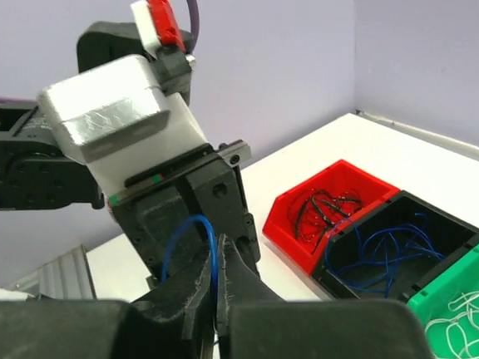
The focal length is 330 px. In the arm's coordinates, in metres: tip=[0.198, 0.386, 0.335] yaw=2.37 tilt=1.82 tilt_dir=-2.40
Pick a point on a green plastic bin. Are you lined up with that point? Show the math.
Green plastic bin: at (471, 273)
Spot straight below the gripper: below the image
Gap right in the image ≈ 0.233 m
Gap up in the image ≈ 0.145 m
Image right, in the arm's axes = (cos(yaw), sin(yaw)) = (cos(2.37), sin(2.37)) = (-0.717, 0.697)
Image up, in the arm's axes = (-sin(yaw), cos(yaw)) = (-0.697, -0.717)
Move = gap right × image right + gap up × image up = 0.233 × (-0.717, 0.697) + 0.145 × (-0.697, -0.717) = (-0.268, 0.058) m
New position = tip + move = (0.198, 0.386) + (-0.268, 0.058) = (-0.070, 0.444) m
Distance to move = √((-0.268)² + 0.058²) = 0.274 m
Lined up (within 0.02 m)? 0.274 ≥ 0.02, so no
